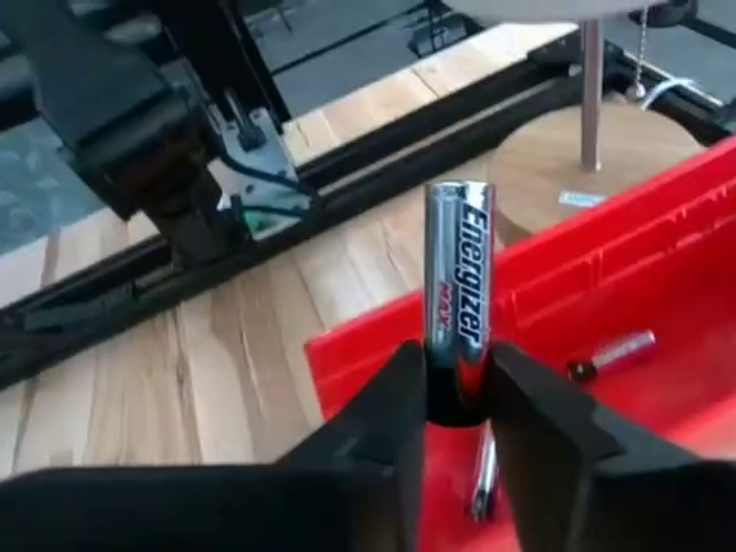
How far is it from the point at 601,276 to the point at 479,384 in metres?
0.163

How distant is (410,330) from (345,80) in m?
2.419

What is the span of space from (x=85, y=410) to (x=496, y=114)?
0.381 meters

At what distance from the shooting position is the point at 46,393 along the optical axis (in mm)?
391

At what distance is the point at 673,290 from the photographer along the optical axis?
0.251m

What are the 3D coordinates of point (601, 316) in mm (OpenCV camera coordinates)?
(122, 21, 248)

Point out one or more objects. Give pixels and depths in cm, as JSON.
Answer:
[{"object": "silvery Energizer battery", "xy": [456, 284], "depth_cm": 9.5}]

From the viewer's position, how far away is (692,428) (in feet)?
0.462

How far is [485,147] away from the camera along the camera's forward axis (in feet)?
1.311

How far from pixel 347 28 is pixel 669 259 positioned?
2.885 metres

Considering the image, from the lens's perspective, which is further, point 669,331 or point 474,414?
point 669,331

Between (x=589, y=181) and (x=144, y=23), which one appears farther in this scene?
(x=144, y=23)

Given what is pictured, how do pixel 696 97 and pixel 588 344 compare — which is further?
pixel 696 97

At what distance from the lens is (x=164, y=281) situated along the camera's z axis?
0.401 m

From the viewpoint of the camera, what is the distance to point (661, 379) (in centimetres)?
24.1

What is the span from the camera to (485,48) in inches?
20.03

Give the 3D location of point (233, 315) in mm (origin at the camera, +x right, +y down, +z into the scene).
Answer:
(-98, 29, 380)

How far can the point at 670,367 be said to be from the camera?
9.57 inches
